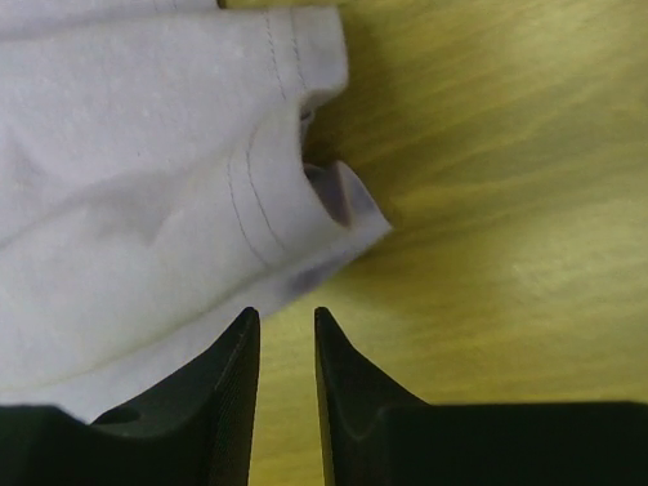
depth to the surface at x=38, y=271 = 174 millimeters
viewer distance to the surface at x=233, y=96 = 148 millimeters
distance from camera to the surface at x=446, y=63 = 140 millimeters
the surface at x=57, y=317 distance from viewpoint = 176 millimeters
the surface at x=110, y=114 depth from viewpoint = 158 millimeters
the surface at x=162, y=48 range from camera = 150 millimeters
spatial distance the surface at x=57, y=317 to the surface at x=110, y=114 = 75 millimeters
